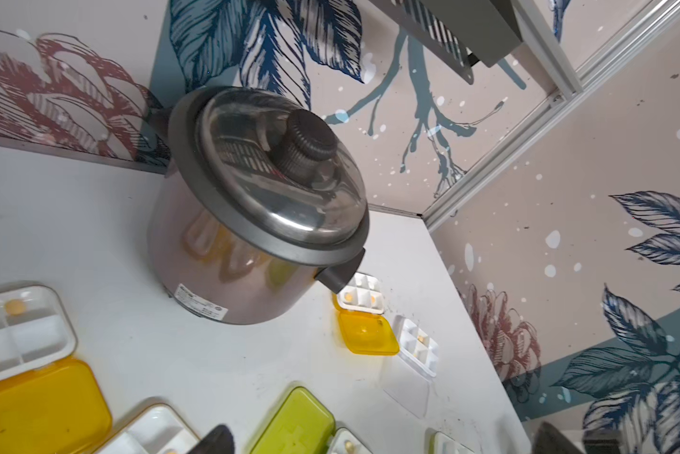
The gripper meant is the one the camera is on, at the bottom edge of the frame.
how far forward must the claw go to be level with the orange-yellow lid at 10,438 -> 90 millimeters.
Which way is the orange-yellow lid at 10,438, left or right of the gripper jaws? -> Left.
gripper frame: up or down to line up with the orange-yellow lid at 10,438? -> Down.
